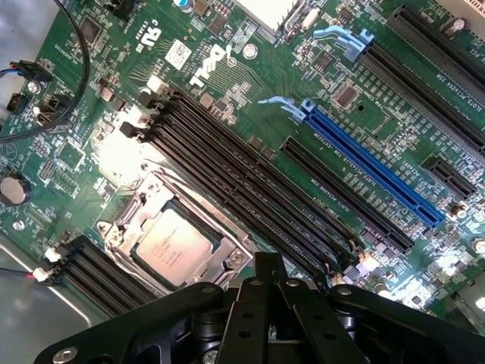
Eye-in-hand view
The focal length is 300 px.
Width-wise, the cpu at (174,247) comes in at 38mm.
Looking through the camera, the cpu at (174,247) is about 190mm away.
